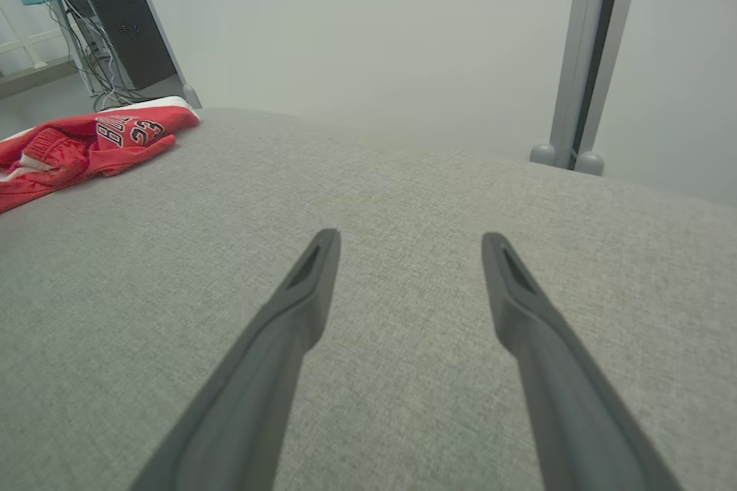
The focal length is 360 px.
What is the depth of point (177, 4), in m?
0.86
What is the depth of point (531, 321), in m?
0.08
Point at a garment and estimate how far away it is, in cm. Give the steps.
Location: (55, 151)
Opposite edges: (52, 121), (74, 184)
Apparent span = sqrt((74 - 52)^2 + (184 - 121)^2) = 67 px
True span ≈ 6.2 cm
Depth = focal length * true span / apparent span = 360 * 6.2 / 67 = 33.3 cm
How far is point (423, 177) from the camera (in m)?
0.30
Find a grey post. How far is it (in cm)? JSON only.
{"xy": [584, 63], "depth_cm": 48.5}
